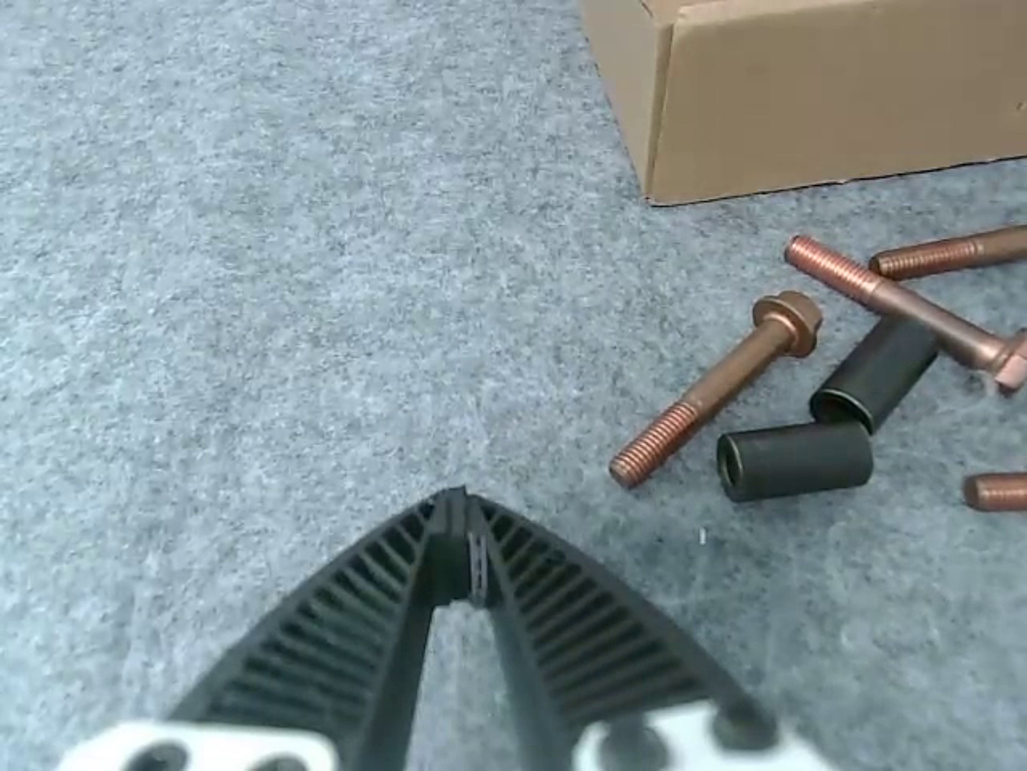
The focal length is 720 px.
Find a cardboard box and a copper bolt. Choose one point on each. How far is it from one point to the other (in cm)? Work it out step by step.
Cardboard box: at (740, 97), depth ~ 21.0 cm
Copper bolt: at (787, 320), depth ~ 20.3 cm
Gap in the image plane ~ 6.6 cm
Depth gap = 21.0 - 20.3 = 0.7 cm
Straight-line distance = sqrt(gap in the image plane**2 + depth gap**2) = sqrt(6.6**2 + 0.7**2) = 6.6 cm
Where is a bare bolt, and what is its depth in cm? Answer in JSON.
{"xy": [997, 248], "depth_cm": 21.8}
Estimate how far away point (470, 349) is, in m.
0.22
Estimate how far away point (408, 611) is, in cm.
9.9
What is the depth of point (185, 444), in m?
0.21
